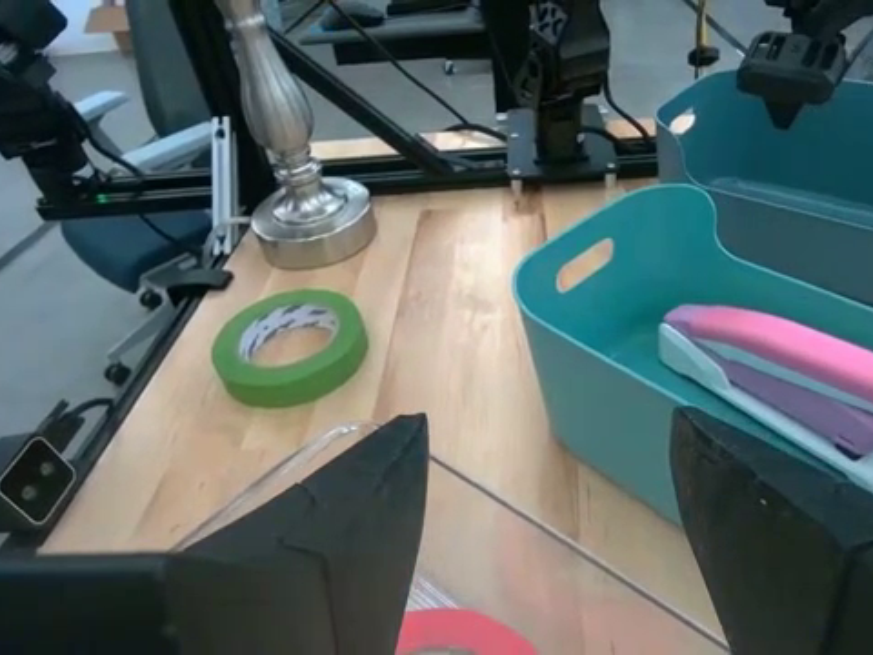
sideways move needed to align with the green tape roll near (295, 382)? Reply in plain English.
6.4 inches to the left to line up with the green tape roll near (295, 382).
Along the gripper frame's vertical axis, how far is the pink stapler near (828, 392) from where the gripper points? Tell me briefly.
The gripper should go 3.8 inches down.
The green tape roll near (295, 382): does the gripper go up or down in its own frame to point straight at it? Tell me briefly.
Shift down.
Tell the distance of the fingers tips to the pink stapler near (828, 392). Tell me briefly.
Around 11.5 inches, I'd say.
